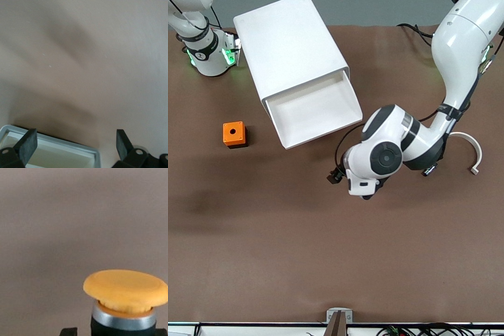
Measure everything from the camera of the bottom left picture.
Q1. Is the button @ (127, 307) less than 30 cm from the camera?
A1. yes

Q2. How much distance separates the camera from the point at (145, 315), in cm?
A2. approx. 14 cm

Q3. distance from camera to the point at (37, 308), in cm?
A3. approx. 40 cm

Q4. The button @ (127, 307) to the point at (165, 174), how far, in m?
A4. approx. 0.23 m

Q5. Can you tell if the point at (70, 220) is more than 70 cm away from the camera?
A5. no

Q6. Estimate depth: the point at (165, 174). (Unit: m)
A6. approx. 0.33 m

